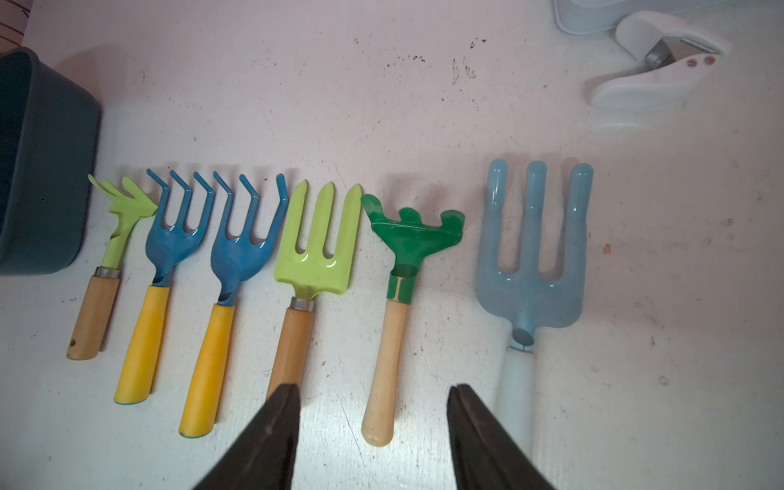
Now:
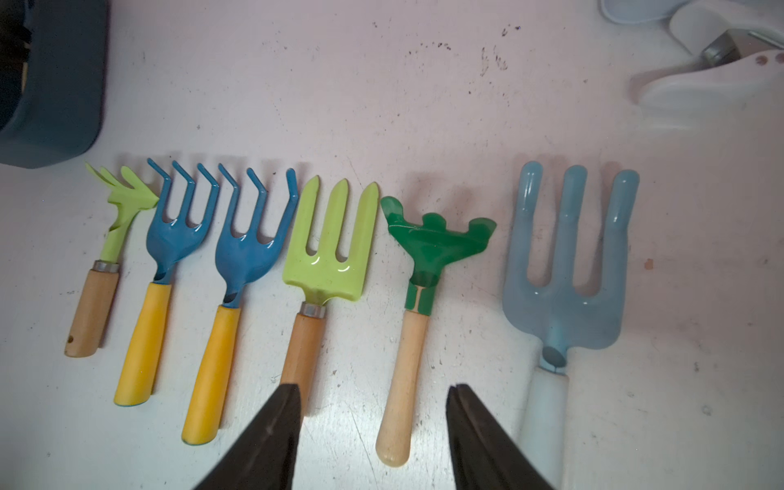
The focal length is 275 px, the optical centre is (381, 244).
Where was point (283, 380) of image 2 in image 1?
[275, 374]
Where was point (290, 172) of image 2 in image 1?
[280, 177]
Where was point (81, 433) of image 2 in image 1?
[82, 434]
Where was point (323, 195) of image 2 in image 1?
[310, 197]
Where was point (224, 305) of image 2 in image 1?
[219, 304]
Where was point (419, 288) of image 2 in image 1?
[399, 279]
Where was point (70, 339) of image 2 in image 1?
[72, 343]
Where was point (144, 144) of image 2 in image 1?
[143, 156]
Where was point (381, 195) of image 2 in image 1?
[363, 195]
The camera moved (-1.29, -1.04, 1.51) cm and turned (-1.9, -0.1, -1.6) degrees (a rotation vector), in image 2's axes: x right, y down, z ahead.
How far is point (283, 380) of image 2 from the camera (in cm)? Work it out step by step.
Match in image 1: (275, 374)
Lens distortion: small, but non-square pixels can throw off triangulation
Estimated depth ≈ 19.7 cm
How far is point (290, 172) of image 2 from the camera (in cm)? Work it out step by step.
Match in image 1: (280, 177)
Lens distortion: small
Without the rotation = (280, 177) rotated by (1.9, 0.1, 1.6) degrees = (282, 164)
Shift in x = 282 - 290 = -8 px, too small to triangulate
Estimated depth ≈ 22.8 cm
